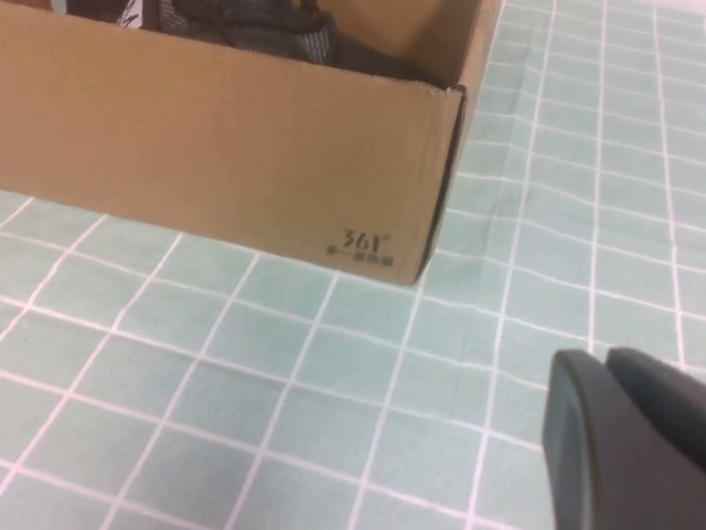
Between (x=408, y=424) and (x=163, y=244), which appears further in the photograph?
(x=163, y=244)

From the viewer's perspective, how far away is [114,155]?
33.7 centimetres

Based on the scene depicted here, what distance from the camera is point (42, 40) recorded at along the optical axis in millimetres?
304

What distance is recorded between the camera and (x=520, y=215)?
430 mm

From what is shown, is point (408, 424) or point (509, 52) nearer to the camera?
point (408, 424)

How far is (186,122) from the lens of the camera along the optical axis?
311 mm

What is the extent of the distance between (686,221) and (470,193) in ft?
0.459

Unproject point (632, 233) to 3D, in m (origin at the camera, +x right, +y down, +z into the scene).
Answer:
(0.179, -0.029, 0.426)

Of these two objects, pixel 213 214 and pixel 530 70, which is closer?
pixel 213 214

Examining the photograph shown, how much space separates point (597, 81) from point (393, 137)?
0.321 metres

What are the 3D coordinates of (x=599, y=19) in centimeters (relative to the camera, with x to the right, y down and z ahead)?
(23.0, -24.0, 62.2)

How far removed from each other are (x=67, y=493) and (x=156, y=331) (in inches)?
3.53

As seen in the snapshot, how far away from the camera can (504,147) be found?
478 millimetres

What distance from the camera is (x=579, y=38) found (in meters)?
0.595

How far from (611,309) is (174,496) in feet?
0.830

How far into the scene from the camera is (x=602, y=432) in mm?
87

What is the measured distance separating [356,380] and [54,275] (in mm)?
175

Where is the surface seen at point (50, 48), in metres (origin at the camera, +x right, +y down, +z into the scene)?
(-0.136, -0.105, 0.306)

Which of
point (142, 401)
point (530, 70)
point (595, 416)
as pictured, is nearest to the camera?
point (595, 416)

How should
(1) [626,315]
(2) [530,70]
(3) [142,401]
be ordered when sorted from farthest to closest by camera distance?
(2) [530,70]
(1) [626,315]
(3) [142,401]

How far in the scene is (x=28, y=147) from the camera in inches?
13.72

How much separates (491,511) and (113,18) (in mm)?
346

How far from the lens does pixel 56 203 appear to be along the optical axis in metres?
0.401
